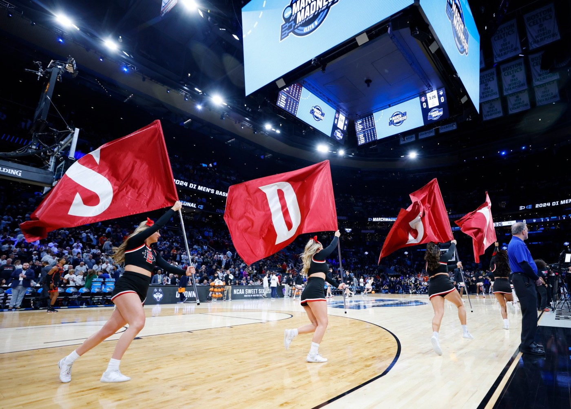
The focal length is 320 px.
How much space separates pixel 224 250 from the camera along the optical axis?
25.7 metres

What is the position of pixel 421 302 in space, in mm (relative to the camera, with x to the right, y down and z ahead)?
(7104, 5118, 16656)

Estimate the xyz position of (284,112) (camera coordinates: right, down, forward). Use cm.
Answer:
(-6, -382, 1327)

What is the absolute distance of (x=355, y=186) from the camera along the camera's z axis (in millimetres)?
39781

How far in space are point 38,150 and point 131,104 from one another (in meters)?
12.2

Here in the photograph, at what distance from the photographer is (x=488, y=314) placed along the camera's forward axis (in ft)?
33.3

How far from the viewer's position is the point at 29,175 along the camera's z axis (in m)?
9.19

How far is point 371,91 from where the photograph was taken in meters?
15.5

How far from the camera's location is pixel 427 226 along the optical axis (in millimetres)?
7043

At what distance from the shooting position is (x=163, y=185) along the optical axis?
14.6 feet

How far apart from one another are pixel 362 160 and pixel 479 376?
29948 mm

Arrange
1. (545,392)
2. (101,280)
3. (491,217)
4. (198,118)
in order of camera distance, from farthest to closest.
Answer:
(198,118) > (101,280) > (491,217) > (545,392)

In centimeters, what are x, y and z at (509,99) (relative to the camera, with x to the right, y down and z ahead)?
(1338, -628, 1909)

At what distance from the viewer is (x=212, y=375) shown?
3713 mm

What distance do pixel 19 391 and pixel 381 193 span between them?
40.9 meters

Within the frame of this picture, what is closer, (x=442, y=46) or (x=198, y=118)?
(x=442, y=46)

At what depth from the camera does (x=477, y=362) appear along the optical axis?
4199mm

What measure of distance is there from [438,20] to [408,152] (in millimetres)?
22036

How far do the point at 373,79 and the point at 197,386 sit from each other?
14.7m

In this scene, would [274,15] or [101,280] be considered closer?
[274,15]

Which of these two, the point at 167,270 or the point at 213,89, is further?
the point at 213,89

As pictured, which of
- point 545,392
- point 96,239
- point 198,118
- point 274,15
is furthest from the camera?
point 198,118

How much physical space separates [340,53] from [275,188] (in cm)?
635
